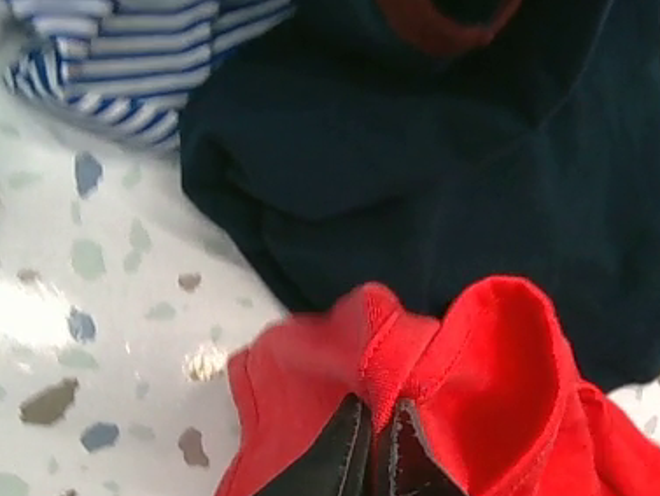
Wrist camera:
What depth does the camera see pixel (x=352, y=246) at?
33.0 centimetres
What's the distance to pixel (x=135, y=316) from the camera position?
33.3 centimetres
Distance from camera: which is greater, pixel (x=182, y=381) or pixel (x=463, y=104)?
pixel (x=182, y=381)
